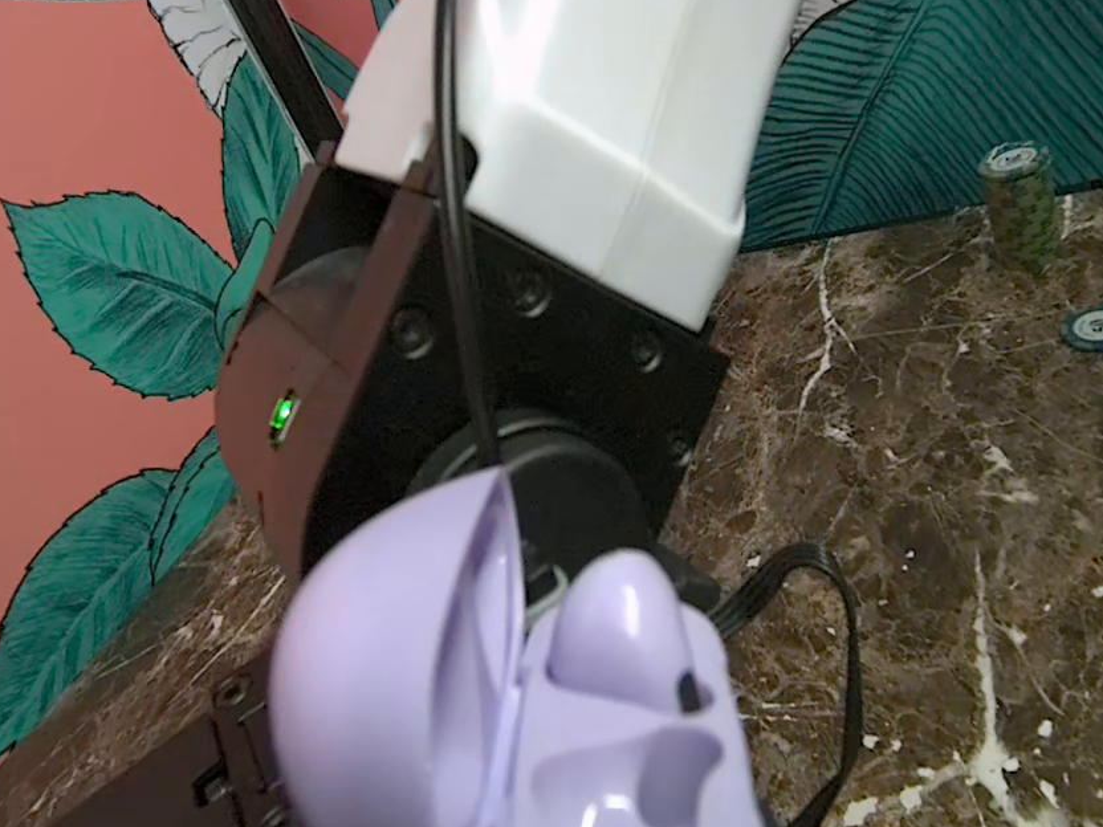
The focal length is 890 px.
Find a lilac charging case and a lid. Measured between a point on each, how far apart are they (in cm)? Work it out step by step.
Lilac charging case: pixel (544, 802), depth ~ 6.5 cm
Lid: pixel (394, 691), depth ~ 6.3 cm
Difference across the image ~ 1.3 cm
Depth difference = 6.5 - 6.3 = 0.2 cm
Distance = sqrt(difference across the image**2 + depth difference**2) = sqrt(1.3**2 + 0.2**2) = 1.3 cm
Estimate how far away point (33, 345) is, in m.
0.670
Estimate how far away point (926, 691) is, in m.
0.375
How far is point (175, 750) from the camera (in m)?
0.160
